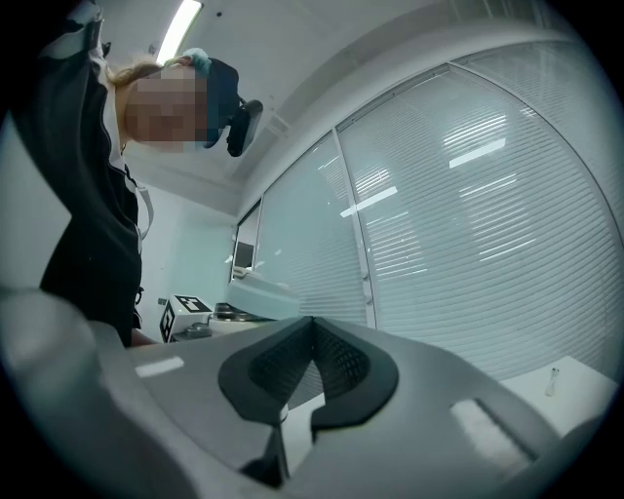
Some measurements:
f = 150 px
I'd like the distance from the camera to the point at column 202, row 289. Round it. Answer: approximately 1.6 m
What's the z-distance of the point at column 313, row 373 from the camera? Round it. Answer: approximately 0.6 m
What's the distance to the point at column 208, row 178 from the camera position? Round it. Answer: approximately 2.1 m
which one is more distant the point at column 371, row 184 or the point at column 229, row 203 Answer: the point at column 229, row 203
